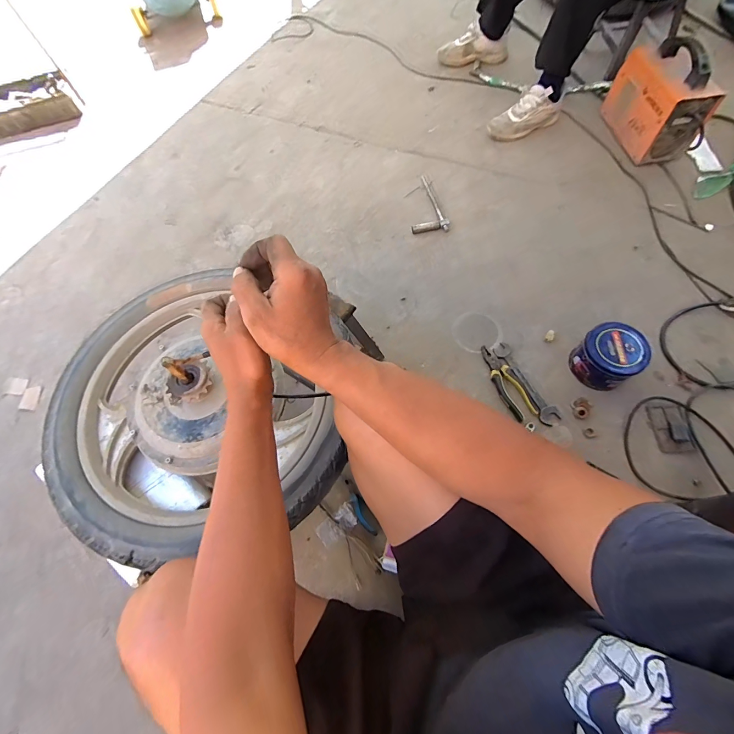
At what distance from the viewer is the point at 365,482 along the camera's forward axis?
0.423 meters

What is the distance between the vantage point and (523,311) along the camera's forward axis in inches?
35.95

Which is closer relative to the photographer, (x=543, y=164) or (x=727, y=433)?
(x=727, y=433)

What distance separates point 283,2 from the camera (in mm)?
1543

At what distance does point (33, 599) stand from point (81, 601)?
0.092 m

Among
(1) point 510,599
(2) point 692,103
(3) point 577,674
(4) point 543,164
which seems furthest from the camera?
(4) point 543,164

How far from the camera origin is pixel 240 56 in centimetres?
143.2

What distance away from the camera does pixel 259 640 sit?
278mm

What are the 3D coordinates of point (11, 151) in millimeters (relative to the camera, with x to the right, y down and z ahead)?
(-1273, -771, 1283)

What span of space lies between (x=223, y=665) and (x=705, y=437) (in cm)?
89.0

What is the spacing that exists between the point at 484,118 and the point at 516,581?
1.337 m

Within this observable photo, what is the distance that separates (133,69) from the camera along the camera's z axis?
1.448 metres

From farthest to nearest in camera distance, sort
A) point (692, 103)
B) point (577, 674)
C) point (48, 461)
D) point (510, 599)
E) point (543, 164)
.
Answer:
point (543, 164) → point (692, 103) → point (48, 461) → point (510, 599) → point (577, 674)

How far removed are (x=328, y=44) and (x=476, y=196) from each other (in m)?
0.910

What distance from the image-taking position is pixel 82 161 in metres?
1.270

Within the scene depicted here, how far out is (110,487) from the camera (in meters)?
0.475

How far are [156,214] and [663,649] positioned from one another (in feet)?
4.492

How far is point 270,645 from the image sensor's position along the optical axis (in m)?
0.279

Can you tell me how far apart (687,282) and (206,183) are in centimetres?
135.6

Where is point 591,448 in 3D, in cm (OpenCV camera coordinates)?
(46.2, 16.6, 73.6)

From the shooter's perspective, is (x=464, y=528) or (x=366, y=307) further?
(x=366, y=307)

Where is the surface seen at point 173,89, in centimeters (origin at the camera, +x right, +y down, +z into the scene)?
(-73.8, -105.9, 136.5)

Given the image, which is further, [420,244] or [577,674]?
[420,244]
